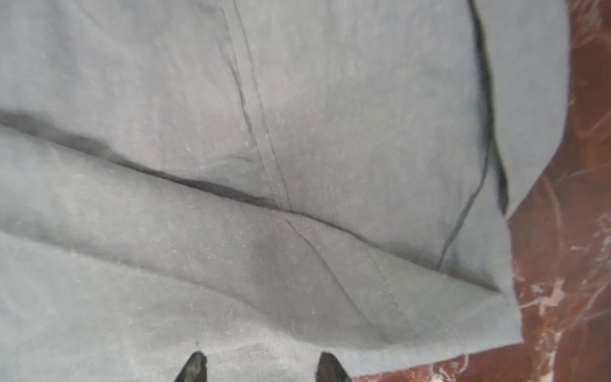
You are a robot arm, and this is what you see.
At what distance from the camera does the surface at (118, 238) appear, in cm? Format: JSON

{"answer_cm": 11}

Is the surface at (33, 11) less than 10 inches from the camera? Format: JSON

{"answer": true}

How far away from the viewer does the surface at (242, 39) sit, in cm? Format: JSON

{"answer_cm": 12}

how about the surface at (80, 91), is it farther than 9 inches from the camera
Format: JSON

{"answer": false}

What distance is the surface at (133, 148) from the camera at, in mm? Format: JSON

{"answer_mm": 114}

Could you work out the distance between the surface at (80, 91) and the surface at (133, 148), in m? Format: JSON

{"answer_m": 0.03}

